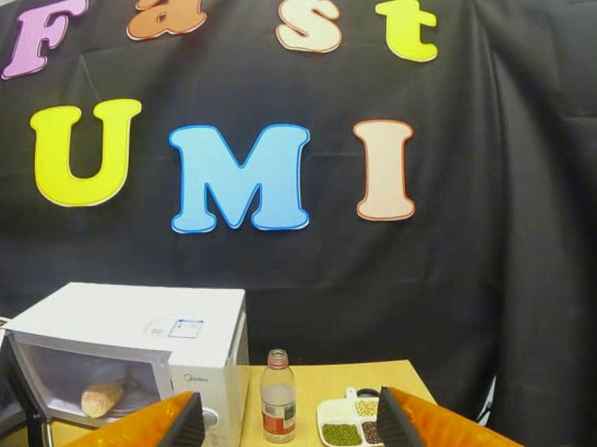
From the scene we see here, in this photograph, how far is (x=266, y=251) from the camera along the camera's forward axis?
88.0 cm

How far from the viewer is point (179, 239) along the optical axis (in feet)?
2.79

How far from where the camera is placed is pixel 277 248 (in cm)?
88.3

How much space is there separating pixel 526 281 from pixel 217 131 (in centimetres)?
88.1

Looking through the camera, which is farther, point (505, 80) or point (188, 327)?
point (505, 80)

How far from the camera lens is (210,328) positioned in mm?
514

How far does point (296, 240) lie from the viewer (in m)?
0.89

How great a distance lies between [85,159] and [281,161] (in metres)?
0.52

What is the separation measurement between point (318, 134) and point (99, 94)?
0.61 m

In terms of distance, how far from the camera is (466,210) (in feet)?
3.07

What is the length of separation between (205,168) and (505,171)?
801 millimetres

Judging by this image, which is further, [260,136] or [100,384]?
[260,136]

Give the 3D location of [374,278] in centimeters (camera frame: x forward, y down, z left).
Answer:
(91.3, 16.6, -20.6)

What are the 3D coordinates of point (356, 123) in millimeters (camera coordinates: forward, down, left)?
(894, -304, -154)

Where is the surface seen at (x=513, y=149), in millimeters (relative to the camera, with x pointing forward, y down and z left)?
(796, -236, -575)

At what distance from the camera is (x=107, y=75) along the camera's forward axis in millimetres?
780

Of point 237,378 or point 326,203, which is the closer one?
point 237,378

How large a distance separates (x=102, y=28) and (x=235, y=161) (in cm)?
64.6

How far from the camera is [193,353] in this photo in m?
0.43

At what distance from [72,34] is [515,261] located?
143.6cm

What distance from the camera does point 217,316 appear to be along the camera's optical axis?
1.840 ft
